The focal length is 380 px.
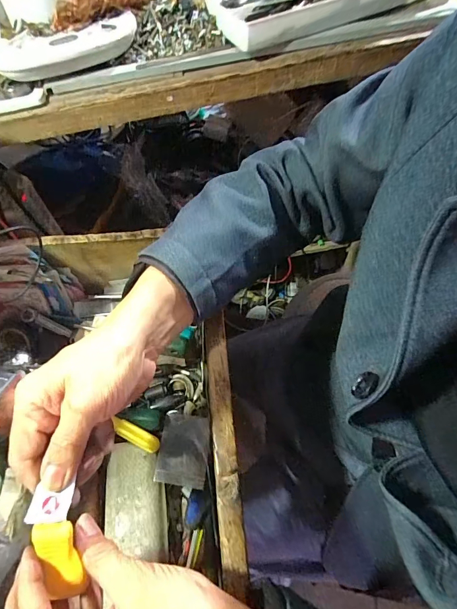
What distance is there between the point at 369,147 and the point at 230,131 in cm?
49.9

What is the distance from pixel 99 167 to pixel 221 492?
0.606 m

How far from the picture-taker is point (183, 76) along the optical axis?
0.413m

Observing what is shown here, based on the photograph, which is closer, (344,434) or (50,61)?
(50,61)

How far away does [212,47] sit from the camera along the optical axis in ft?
1.375

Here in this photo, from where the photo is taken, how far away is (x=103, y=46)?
386 millimetres

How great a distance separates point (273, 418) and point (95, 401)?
379 millimetres

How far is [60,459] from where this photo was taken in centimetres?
24.1

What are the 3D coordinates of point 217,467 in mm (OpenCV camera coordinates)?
(-11, 135, 316)

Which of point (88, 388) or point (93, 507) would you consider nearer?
point (88, 388)

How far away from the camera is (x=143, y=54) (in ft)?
1.345

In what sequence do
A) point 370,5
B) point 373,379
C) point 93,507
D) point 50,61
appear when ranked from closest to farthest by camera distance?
point 373,379
point 93,507
point 50,61
point 370,5

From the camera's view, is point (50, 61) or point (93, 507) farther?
point (50, 61)

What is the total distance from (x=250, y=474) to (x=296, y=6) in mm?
563

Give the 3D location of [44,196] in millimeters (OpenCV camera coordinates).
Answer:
(-350, -205, 681)

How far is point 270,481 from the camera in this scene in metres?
0.521

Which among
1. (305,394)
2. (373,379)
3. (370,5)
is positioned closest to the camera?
(373,379)

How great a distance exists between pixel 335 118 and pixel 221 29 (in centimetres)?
20.0

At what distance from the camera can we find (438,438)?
1.014 feet

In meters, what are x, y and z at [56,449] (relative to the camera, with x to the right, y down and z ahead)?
(-0.115, 0.096, 0.241)

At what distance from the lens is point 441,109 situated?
0.241 meters

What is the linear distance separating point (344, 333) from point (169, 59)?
0.350m

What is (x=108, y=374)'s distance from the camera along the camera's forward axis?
24.6 cm
